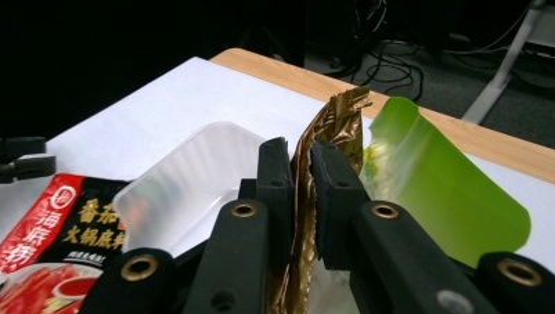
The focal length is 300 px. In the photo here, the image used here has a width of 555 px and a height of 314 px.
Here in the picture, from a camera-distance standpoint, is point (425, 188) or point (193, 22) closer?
point (425, 188)

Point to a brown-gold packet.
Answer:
[338, 115]

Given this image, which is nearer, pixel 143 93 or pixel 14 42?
pixel 143 93

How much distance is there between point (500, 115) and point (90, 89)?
1636 mm

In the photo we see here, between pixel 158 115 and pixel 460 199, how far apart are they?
0.446m

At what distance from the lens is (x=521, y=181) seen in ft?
1.051

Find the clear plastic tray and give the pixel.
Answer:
(179, 176)

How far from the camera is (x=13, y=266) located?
0.920ft

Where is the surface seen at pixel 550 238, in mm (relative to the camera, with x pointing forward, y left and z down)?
(276, -245, 74)

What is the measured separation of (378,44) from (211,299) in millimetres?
2035

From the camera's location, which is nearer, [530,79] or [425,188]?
[425,188]

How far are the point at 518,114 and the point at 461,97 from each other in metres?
0.231

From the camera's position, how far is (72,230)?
30.6 cm

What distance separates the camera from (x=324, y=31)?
5.439ft

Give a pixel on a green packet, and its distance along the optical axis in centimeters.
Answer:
[440,195], 11.0 centimeters

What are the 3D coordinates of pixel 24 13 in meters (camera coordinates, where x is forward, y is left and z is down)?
(0.794, 0.690, -0.392)

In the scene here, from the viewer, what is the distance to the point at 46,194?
333 mm

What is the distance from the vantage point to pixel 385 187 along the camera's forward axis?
15.6 centimetres

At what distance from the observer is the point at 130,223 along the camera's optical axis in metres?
0.257

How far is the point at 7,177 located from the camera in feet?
1.043
